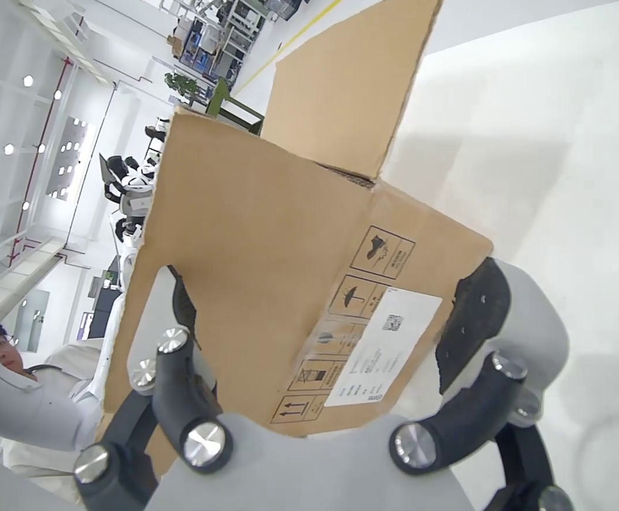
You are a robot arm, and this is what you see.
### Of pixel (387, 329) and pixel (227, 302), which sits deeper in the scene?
Pixel (387, 329).

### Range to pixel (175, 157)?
5.2 inches.

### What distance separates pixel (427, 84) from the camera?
14.7 inches.

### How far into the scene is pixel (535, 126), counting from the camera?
9.5 inches.

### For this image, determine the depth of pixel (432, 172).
13.4 inches.

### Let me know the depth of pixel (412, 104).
15.4 inches.

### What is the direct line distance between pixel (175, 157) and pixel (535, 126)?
12.1 inches.

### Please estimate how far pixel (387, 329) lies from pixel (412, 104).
13.1 inches.

